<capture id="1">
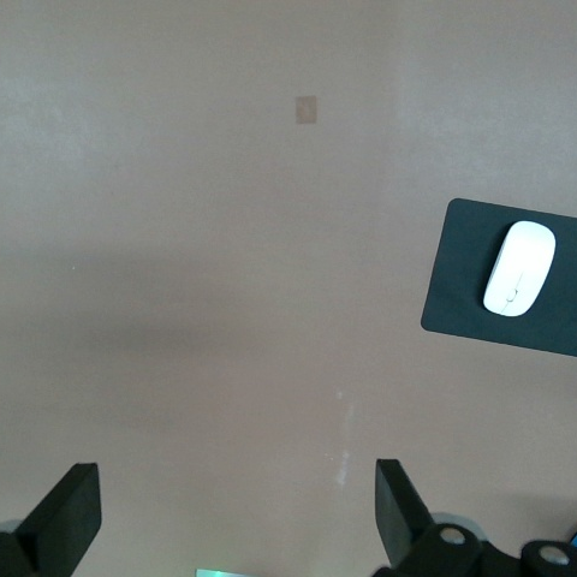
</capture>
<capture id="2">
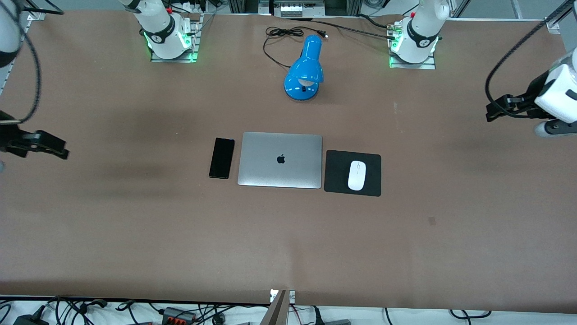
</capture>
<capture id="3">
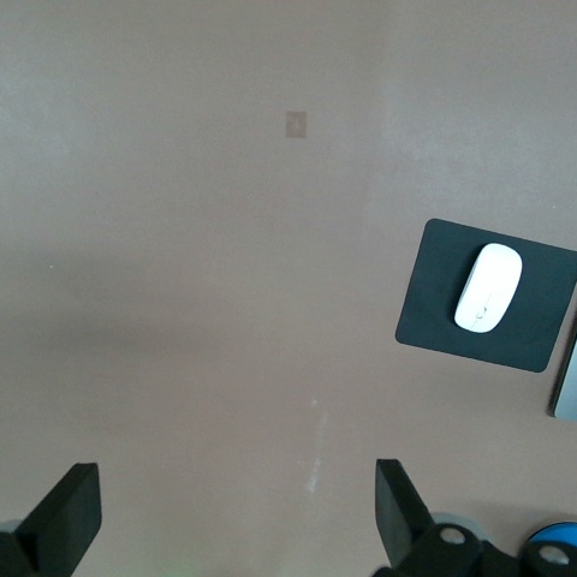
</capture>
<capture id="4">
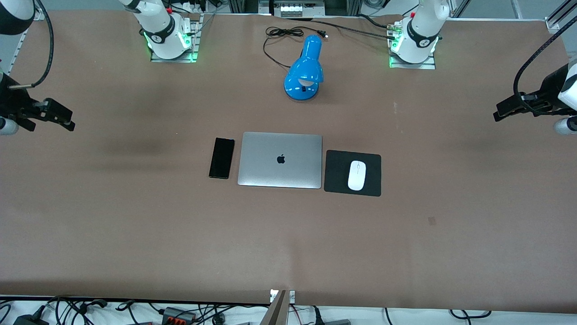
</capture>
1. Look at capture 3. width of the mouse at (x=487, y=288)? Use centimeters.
5.9
